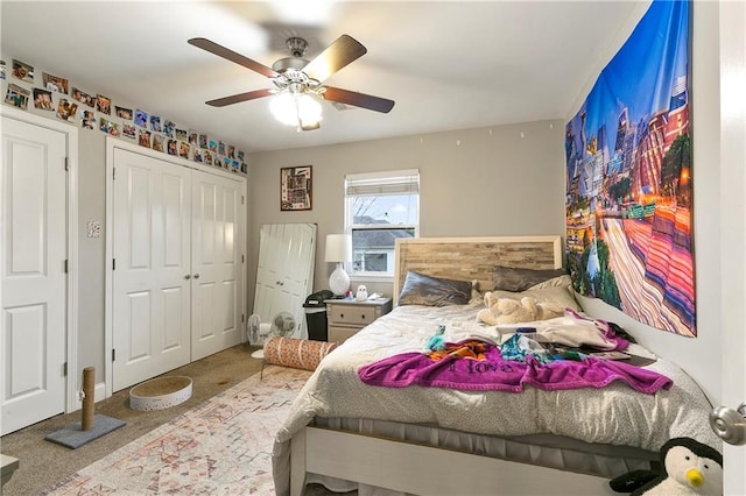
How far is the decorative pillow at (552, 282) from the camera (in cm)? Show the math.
Opposite edges: (527, 289), (570, 288)
Real span ≈ 36.9 cm
Apparent span = √((570 - 527)² + (289 - 288)²) = 43 px
Focal length ≈ 340 px
Distance = focal length × real span / apparent span = 340 × 36.9 / 43 = 291.8 cm
